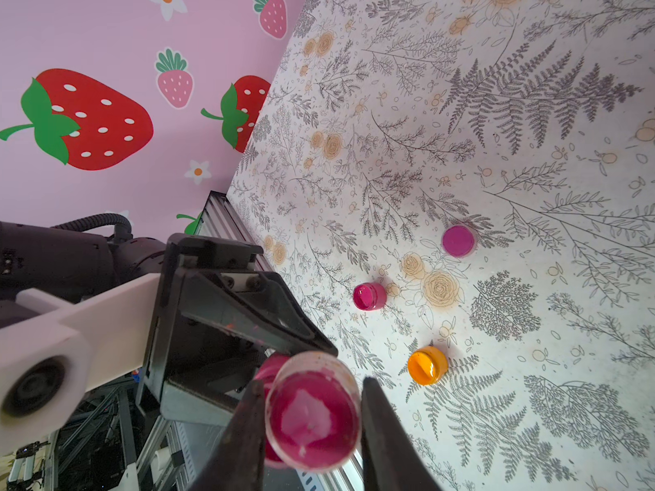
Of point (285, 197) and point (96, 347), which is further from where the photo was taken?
point (285, 197)

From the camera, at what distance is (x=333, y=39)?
1.515 feet

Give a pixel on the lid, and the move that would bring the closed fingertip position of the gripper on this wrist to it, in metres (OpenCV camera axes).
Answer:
[312,414], offset (0.001, -0.005, -0.018)

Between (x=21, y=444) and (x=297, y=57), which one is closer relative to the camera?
(x=21, y=444)

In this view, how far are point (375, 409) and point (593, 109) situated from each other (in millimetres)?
315

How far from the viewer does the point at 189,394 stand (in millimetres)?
133

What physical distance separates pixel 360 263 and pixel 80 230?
0.304 meters

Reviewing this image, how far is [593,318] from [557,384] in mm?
60

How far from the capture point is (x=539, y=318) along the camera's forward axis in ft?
0.858

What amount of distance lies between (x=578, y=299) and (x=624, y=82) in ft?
0.562

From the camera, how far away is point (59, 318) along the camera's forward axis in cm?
9.2

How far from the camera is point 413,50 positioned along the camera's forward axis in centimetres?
36.4

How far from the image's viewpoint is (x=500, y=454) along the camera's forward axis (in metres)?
0.272

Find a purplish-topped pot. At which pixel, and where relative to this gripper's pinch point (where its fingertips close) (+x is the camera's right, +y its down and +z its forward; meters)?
(458, 241), offset (0.143, -0.054, 0.205)

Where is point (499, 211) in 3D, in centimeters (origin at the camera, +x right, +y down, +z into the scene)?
(17.3, -3.3, 28.8)

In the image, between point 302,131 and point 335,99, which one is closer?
point 335,99

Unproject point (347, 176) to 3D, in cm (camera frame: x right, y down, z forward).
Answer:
(2.9, -9.9, 41.8)

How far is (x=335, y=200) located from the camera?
430 millimetres

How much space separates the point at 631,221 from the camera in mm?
231
